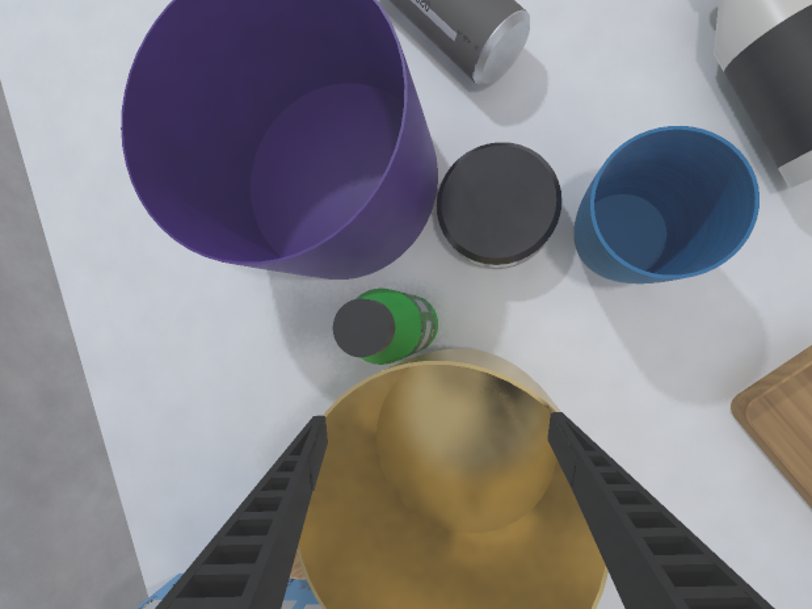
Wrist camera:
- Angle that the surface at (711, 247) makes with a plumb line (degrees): 2
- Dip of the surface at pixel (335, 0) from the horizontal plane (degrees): 89
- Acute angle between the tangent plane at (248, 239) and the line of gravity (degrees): 2
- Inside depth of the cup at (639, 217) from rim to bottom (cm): 8.8
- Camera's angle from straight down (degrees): 13
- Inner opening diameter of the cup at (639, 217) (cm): 7.3
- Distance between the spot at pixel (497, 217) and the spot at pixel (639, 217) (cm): 10.3
